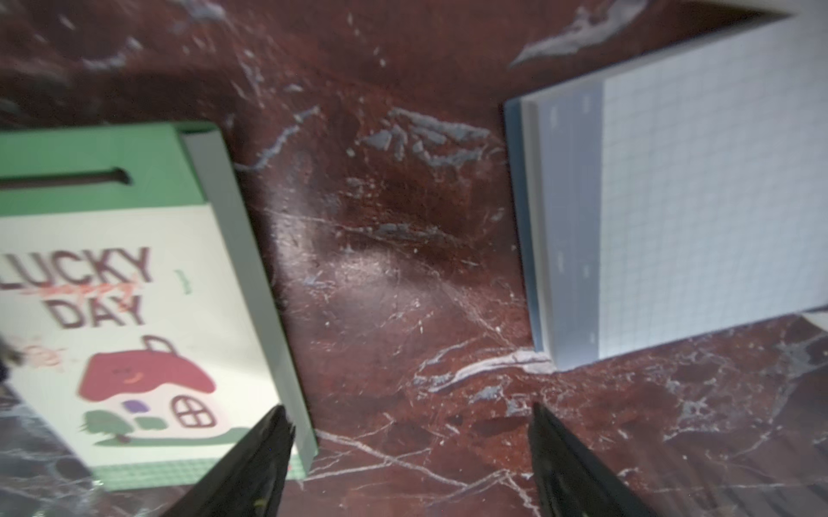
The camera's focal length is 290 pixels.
Along where the gripper points, the separation between its tips and the green binding strip at (139,147) is 0.008 meters.
The in-plane displacement between the gripper axis and the green binding strip at (139,147) amounts to 0.063 meters to the left and 0.078 meters up.
